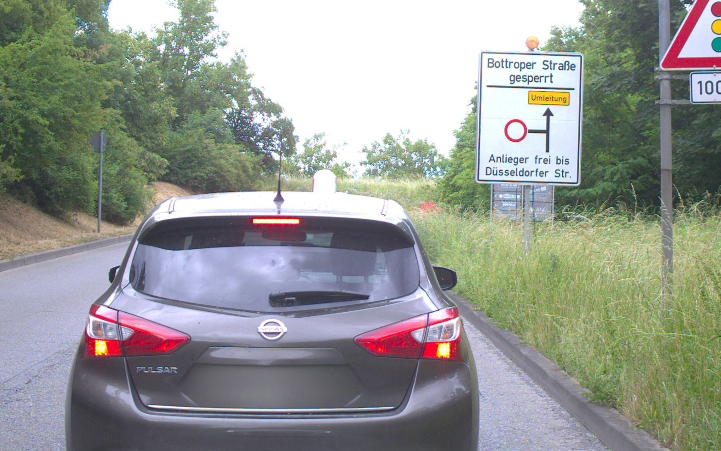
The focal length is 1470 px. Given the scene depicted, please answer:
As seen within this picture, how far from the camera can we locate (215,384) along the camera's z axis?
557 cm

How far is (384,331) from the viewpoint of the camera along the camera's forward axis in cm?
590

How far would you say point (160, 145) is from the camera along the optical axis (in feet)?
197

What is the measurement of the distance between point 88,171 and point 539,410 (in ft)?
110

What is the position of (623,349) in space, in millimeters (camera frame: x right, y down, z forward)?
(1745, 815, 9733)

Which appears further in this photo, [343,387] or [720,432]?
[720,432]

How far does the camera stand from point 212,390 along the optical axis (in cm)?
574

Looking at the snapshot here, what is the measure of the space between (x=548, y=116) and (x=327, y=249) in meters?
16.6

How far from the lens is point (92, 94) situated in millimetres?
34685

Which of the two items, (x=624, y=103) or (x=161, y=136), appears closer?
(x=624, y=103)

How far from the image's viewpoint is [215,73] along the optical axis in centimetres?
7685

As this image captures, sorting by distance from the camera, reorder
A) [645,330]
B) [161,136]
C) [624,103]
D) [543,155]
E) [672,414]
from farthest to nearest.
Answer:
[161,136] → [624,103] → [543,155] → [645,330] → [672,414]

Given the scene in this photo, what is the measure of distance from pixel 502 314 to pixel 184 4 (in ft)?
209

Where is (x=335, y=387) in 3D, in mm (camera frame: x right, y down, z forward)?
(-101, 642, 5853)

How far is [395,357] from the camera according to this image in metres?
5.92

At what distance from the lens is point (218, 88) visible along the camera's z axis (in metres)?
76.7

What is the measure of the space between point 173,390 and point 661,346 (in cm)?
348

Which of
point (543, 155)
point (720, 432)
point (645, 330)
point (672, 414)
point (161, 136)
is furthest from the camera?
point (161, 136)

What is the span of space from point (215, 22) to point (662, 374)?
71962 mm

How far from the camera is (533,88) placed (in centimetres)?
2216

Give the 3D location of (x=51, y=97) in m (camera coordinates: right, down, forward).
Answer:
(-7.21, -2.96, 34.26)

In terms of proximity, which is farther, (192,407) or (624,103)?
(624,103)

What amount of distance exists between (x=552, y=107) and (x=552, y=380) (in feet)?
36.6
